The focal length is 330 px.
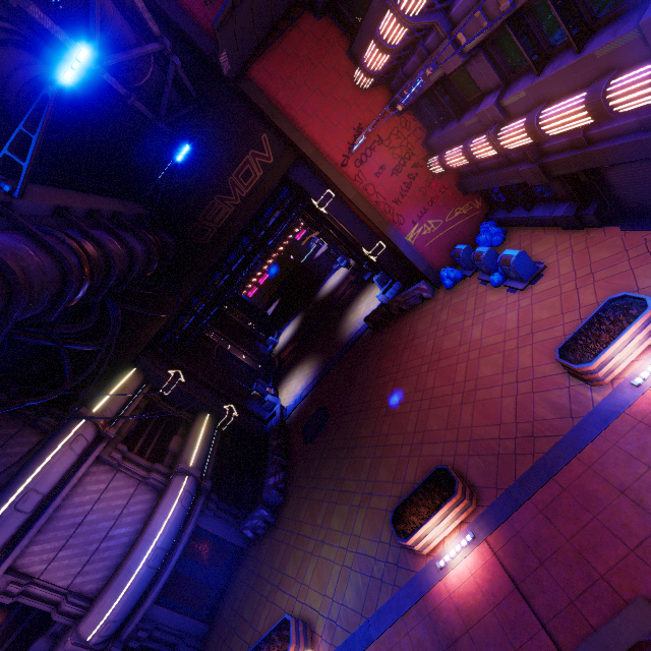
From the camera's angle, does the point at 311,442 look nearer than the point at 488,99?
No

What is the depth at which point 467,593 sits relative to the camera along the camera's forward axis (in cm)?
720

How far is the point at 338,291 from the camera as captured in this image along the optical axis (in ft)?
99.1

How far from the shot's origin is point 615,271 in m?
9.42

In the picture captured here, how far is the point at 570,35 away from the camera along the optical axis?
7098mm

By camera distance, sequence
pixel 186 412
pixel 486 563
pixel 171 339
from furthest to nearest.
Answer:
pixel 171 339
pixel 186 412
pixel 486 563

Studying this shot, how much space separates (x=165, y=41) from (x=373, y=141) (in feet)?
27.1

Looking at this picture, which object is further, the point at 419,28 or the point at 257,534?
the point at 257,534

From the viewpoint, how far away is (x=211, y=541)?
1445cm

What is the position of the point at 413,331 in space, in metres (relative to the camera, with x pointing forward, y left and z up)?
(15.80, -4.27, -0.27)

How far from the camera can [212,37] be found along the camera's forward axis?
12336mm

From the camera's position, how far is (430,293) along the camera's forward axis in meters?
16.3

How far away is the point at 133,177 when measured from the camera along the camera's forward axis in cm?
1516

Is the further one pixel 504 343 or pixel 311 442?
pixel 311 442

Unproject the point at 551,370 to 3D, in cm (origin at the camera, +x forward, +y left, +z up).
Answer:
(899, -625, -125)

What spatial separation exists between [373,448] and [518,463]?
18.2 ft

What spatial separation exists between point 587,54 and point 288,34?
418 inches

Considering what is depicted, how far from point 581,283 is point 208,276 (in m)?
17.6

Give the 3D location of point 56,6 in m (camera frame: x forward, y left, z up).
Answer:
(6.94, 5.74, 6.80)

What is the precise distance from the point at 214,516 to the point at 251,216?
1509 cm

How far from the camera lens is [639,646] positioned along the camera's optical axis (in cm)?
456

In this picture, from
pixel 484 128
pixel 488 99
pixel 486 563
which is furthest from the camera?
pixel 484 128

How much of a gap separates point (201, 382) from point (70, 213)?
14.1 meters
